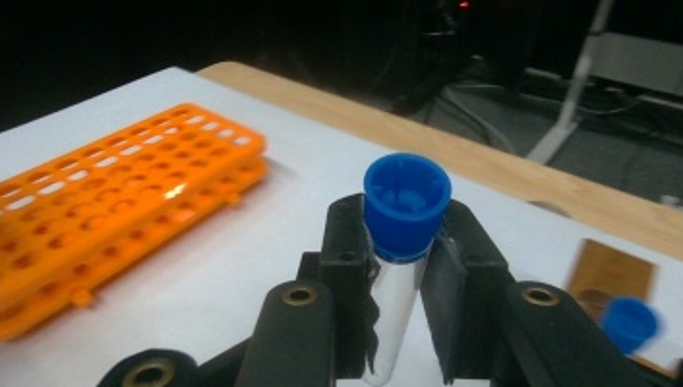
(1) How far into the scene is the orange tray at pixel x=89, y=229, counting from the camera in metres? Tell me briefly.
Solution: Approximately 0.31 m.
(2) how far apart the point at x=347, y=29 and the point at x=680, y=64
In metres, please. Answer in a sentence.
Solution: It comes to 1.09 m.
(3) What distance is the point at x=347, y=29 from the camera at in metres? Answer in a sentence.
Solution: That's 1.53 m.
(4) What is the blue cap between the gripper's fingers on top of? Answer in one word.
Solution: Tube
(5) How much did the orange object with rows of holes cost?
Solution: Can't tell from the photo.
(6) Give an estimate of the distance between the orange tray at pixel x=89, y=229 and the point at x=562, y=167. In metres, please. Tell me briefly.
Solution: Best guess: 1.51 m.
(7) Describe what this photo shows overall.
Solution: A black gripper holds a clear tube with a blue cap above a white-covered table. An orange rack full of holes sits on the left, and a brown piece with another blue cap beside it is on the right. Beyond the table's wooden edge, the background is dark, with cables and a metal leg on the floor.
